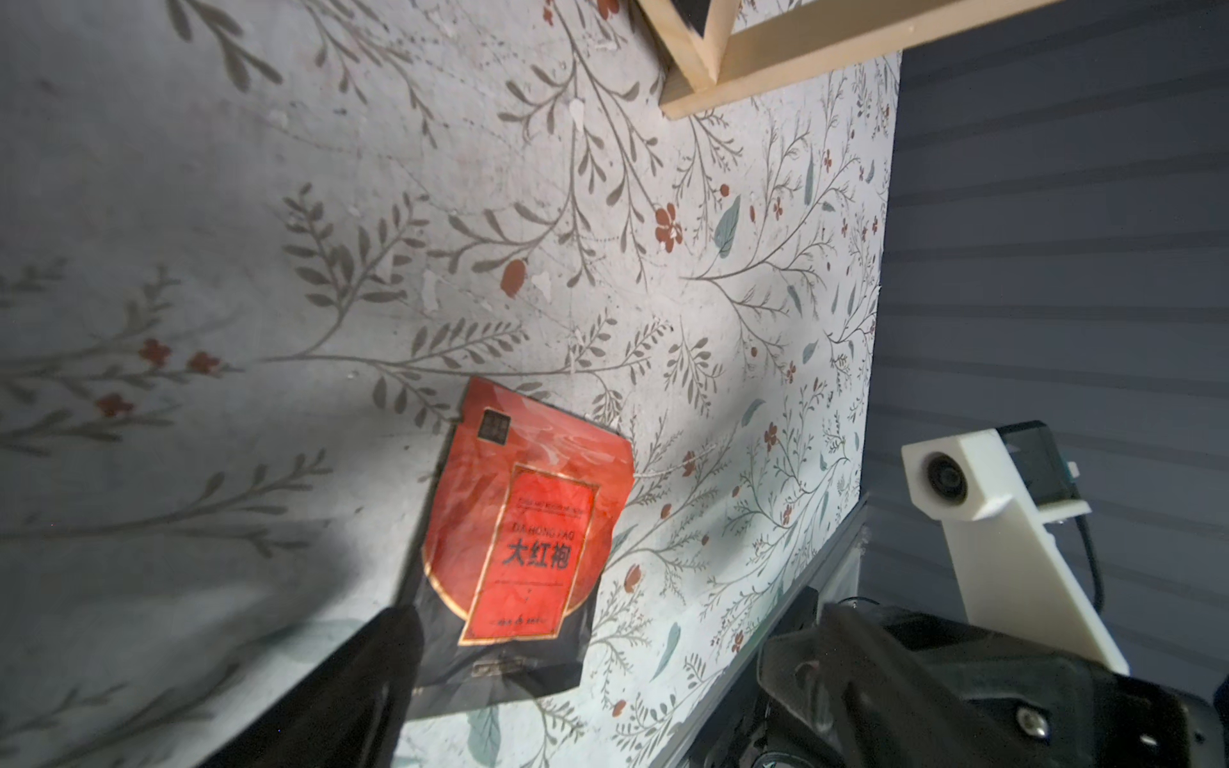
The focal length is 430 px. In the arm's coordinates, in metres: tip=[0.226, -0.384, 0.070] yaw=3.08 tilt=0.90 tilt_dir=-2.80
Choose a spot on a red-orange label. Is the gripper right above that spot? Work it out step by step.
Red-orange label: pixel (527, 580)
Where the gripper would land: (485, 547)
Error right in the image ≈ 0.013 m
Error up in the image ≈ -0.015 m
Image right, in the arm's axes = (cos(yaw), sin(yaw)) = (cos(3.08), sin(3.08)) = (-0.998, 0.062)
Image up, in the arm's axes = (-sin(yaw), cos(yaw)) = (-0.062, -0.998)
Move = error right * image right + error up * image up = 0.013 * (-0.998, 0.062) + (-0.015) * (-0.062, -0.998) = (-0.012, 0.016) m
New position = tip + move = (0.226, -0.384) + (-0.012, 0.016) = (0.214, -0.368) m
Length of the move = sqrt((-0.012)^2 + 0.016^2) = 0.02000 m
Lined up (within 0.02 m)? 0.02000 >= 0.02, so no
